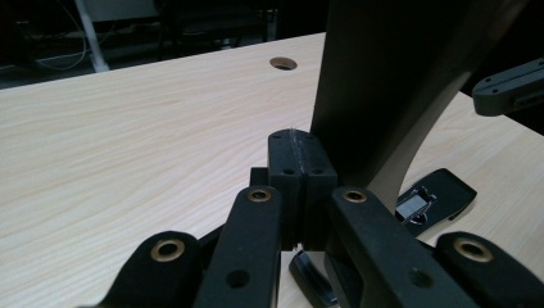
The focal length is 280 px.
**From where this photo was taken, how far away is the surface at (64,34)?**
62.2 inches.

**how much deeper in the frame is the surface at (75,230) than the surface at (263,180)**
5.4 inches.

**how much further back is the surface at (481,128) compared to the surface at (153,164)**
5.2 inches.

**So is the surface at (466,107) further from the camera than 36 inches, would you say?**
No.

